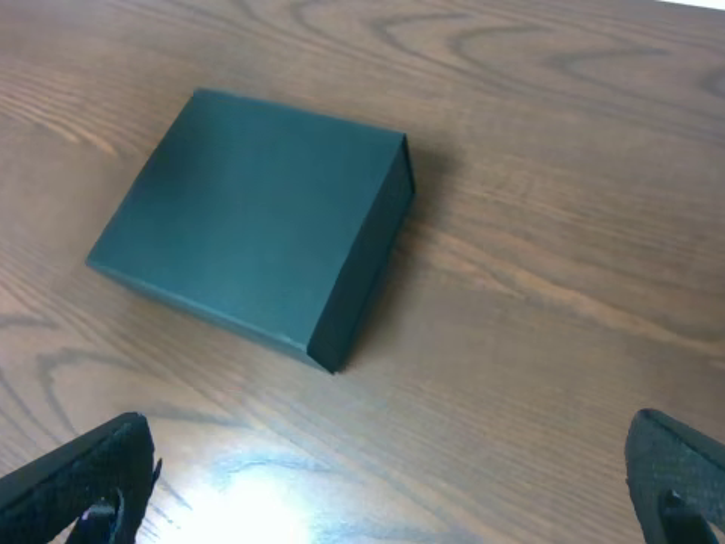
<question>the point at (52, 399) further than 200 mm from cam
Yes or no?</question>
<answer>Yes.</answer>
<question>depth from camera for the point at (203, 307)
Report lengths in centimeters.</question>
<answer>Looks like 35.3 cm.</answer>
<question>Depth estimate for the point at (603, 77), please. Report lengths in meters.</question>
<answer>The depth is 0.455 m.</answer>
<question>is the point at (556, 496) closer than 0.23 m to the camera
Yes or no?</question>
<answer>No.</answer>
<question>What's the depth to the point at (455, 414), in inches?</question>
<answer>14.5 in or so.</answer>
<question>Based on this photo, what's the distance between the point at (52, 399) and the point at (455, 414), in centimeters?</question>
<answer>That's roughly 35.7 cm.</answer>
